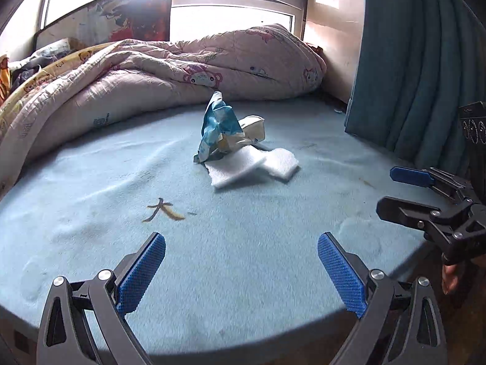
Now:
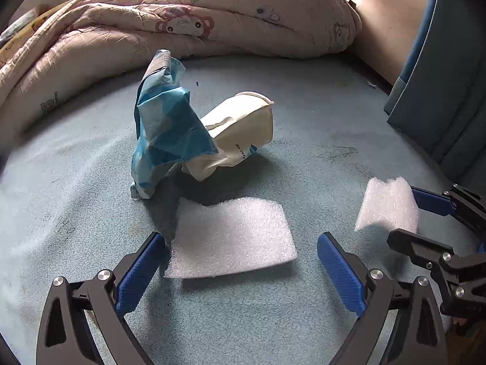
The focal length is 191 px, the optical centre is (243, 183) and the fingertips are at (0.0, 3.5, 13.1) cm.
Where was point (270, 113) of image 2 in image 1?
[263, 125]
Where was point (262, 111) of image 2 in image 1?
[258, 123]
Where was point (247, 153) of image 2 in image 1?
[253, 141]
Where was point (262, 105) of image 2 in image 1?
[258, 120]
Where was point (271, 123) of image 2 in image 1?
[263, 131]
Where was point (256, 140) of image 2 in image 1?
[256, 137]
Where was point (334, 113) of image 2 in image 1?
[304, 129]
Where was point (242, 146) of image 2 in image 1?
[251, 137]
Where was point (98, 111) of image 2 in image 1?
[149, 129]
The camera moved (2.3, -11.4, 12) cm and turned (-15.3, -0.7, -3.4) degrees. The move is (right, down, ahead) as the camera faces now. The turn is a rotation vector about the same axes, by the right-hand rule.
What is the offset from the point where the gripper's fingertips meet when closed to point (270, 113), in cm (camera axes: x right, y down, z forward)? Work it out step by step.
Match in image 1: (263, 125)
Lens distortion: small
Corrected for the turn = (263, 125) rotated by (15.3, 0.7, 3.4) degrees = (274, 64)
Shift in y = 64 − 113 = -49 px
Pixels from centre = 64 − 183 = -119 px
Depth = (focal length × move down − pixels from centre × move ahead) ÷ shift = (191 × (-11.4) − (-119) × 12) ÷ (-49) = (-2177.4 − (-1428)) ÷ (-49) = -749.4 ÷ (-49) = 15.3 cm
Right of the camera ≈ 2.3 cm
Down from the camera ≈ -5.9 cm
Offset = (right, down, depth) − fingertips = (2.3, -5.9, 15.3) − (0.0, 3.5, 13.1) = (2.3, -9.4, 2.2) cm
Is that point where the fingertips would close? no
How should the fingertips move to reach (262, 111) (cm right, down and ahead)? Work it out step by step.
Match in image 1: (258, 123)
Lens distortion: small
Corrected for the turn = (258, 123) rotated by (15.3, 0.7, 3.4) degrees = (268, 61)
Shift in y = 61 − 111 = -50 px
Pixels from centre = 61 − 183 = -122 px
Depth = (focal length × move down − pixels from centre × move ahead) ÷ shift = (191 × (-11.4) − (-122) × 12) ÷ (-50) = (-2177.4 − (-1464)) ÷ (-50) = -713.4 ÷ (-50) = 14.3 cm
Right of the camera ≈ 1.5 cm
Down from the camera ≈ -5.7 cm
Offset = (right, down, depth) − fingertips = (1.5, -5.7, 14.3) − (0.0, 3.5, 13.1) = (1.5, -9.2, 1.2) cm
Is that point where the fingertips would close? no
